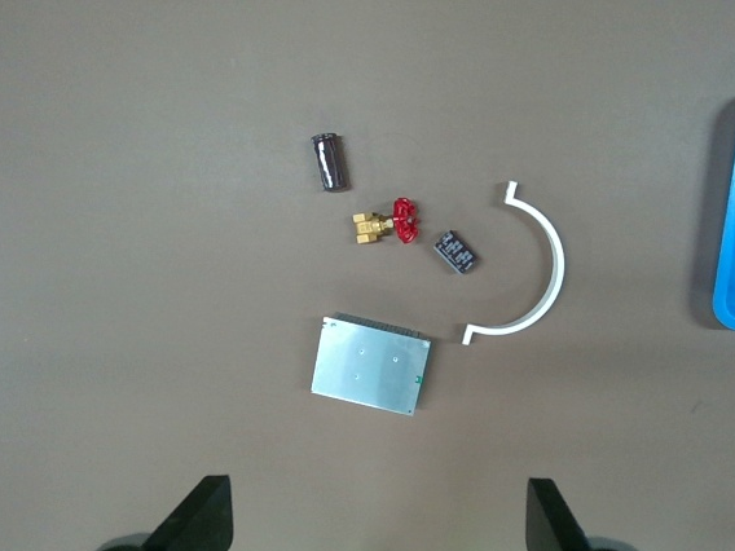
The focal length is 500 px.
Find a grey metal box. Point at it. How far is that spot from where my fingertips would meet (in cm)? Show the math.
Where the fingertips would meet: pixel (379, 505), depth ≈ 16.4 cm
Grey metal box: pixel (370, 362), depth ≈ 60.5 cm
Ahead = object depth − fingertip depth = 60.5 − 16.4 = 44.1 cm
Right of the fingertips ≈ -3.8 cm
Down from the fingertips ≈ -0.6 cm
Straight-line distance = √(ahead² + right² + down²) = √(44.1² + (-3.8)² + (-0.6)²) = 44.3 cm
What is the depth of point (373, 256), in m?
0.615
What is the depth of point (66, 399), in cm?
68.2
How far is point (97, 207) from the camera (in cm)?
62.3
